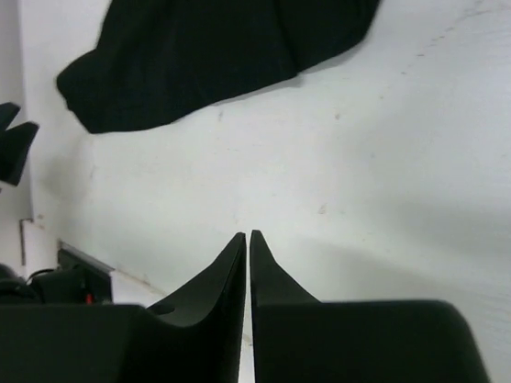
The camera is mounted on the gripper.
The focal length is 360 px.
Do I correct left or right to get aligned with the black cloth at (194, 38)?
Left.

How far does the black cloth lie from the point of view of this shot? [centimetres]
29.4 cm.

